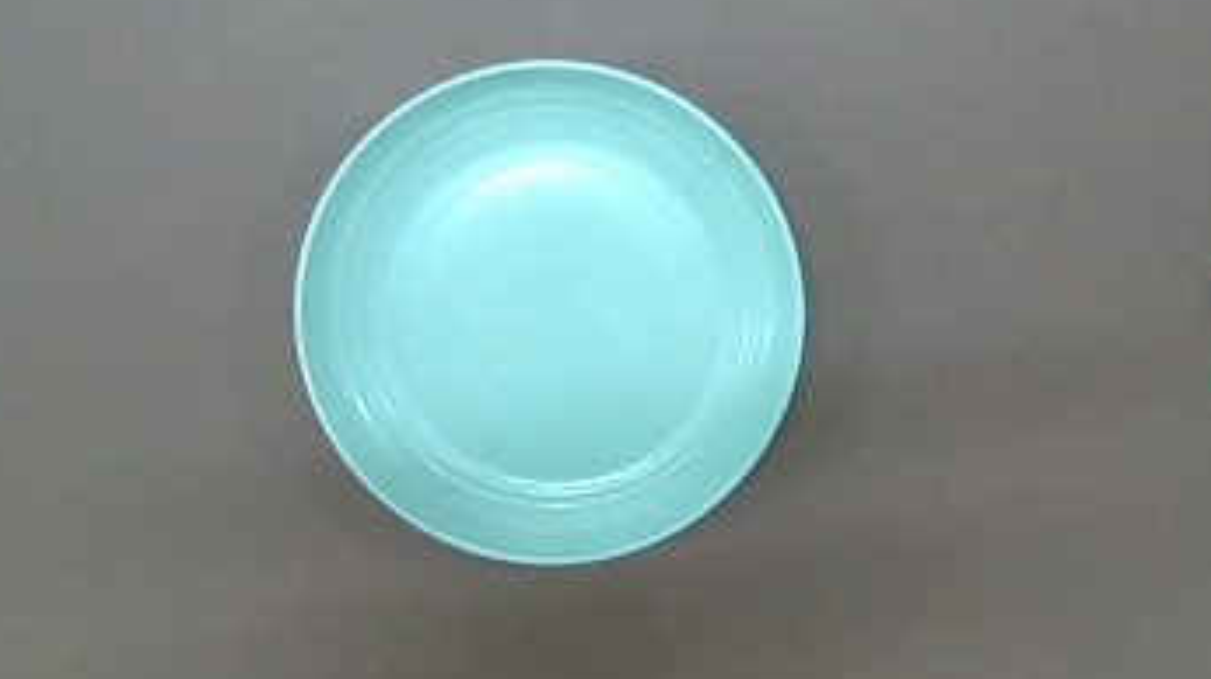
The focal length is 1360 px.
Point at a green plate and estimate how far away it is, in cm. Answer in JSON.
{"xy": [551, 313], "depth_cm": 54.9}
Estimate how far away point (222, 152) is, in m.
0.541
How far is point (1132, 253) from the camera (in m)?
0.557
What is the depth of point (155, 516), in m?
0.560
